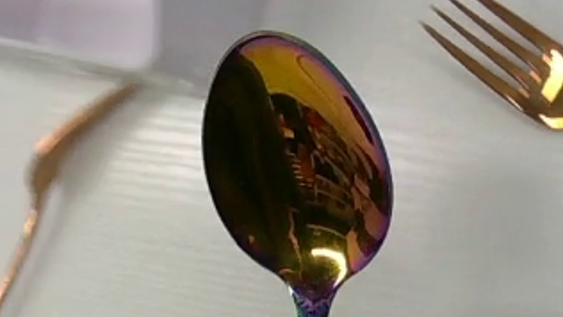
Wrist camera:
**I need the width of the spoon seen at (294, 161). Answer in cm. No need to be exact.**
5

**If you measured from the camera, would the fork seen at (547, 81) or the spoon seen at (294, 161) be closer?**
spoon

